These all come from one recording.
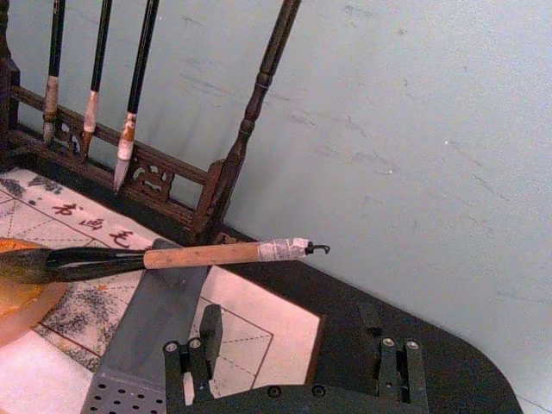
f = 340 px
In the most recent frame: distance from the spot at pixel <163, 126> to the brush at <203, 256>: 0.27 m
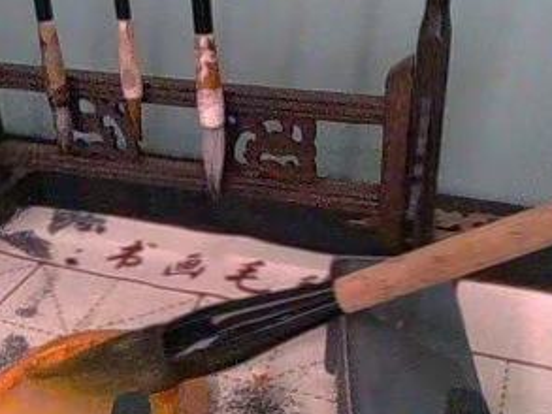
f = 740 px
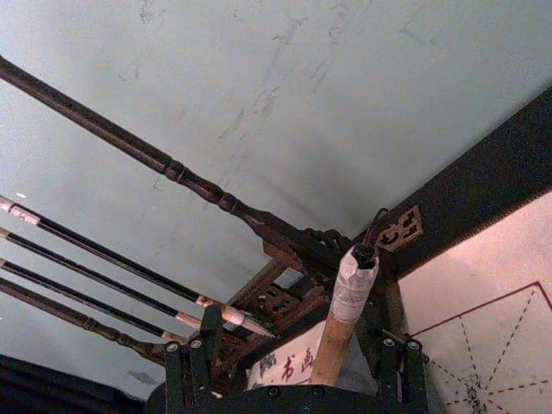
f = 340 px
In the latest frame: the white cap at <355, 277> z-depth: 0.14 m
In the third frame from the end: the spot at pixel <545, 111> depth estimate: 0.32 m
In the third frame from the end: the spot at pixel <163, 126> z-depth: 0.44 m
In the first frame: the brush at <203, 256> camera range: 0.23 m
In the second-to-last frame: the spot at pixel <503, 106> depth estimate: 0.43 m
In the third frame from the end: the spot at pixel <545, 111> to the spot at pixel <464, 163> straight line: 0.08 m
